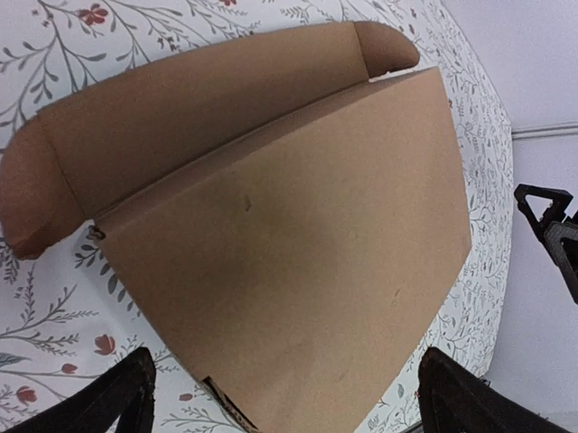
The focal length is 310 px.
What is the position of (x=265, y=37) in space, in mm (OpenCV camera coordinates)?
(-13, -118, 185)

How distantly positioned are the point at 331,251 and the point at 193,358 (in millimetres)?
73

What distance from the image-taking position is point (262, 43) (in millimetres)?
183

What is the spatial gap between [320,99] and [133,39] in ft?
0.45

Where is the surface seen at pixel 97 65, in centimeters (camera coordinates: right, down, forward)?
(-9.9, -7.7, 12.8)

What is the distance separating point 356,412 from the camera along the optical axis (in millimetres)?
158

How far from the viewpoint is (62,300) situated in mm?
119

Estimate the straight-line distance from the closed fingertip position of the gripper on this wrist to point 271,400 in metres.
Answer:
0.04

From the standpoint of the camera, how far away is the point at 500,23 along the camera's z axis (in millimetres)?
421

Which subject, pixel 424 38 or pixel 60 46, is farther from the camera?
pixel 424 38

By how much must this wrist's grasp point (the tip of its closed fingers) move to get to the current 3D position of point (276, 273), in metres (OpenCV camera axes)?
(-0.004, -0.029, 0.023)

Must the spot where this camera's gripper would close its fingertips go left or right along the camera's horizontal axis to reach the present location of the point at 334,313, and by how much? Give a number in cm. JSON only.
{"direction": "right", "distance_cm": 2.2}

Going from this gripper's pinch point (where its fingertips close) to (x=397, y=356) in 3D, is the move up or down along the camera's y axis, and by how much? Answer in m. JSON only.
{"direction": "down", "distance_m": 0.045}

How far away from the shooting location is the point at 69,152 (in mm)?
118

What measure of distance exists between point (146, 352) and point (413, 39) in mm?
421

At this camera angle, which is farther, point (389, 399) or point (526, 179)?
point (526, 179)

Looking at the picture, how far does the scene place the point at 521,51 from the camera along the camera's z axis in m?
0.46

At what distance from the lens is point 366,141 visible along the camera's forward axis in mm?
146

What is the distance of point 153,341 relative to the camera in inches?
5.81

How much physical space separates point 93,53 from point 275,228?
13.3cm

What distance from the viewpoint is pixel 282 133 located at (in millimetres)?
120

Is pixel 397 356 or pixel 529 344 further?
pixel 529 344

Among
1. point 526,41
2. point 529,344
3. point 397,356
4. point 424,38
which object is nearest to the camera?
point 397,356

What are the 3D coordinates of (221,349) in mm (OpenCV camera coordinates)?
(-23, 49, 101)

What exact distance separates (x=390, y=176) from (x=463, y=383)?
118 mm

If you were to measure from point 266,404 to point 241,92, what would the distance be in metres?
0.17

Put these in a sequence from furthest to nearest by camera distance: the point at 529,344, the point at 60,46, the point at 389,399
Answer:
the point at 529,344 → the point at 389,399 → the point at 60,46
